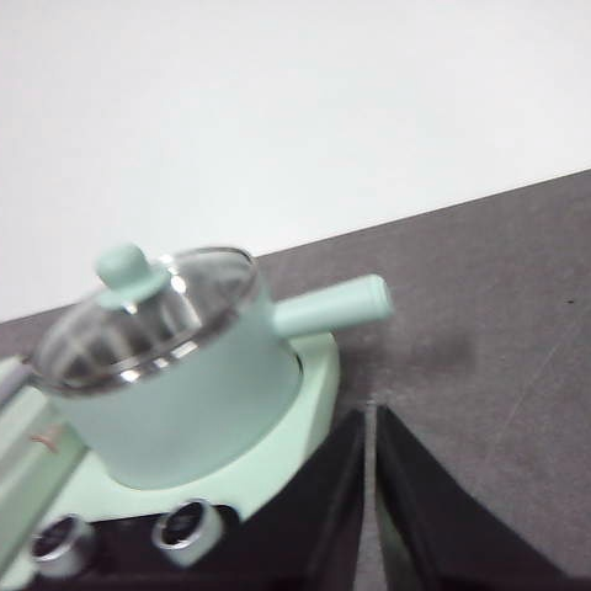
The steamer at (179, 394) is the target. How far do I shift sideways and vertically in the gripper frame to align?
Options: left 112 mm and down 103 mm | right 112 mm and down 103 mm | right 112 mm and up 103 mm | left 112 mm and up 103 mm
left 112 mm and down 103 mm

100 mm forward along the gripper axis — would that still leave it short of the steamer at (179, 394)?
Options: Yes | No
Yes

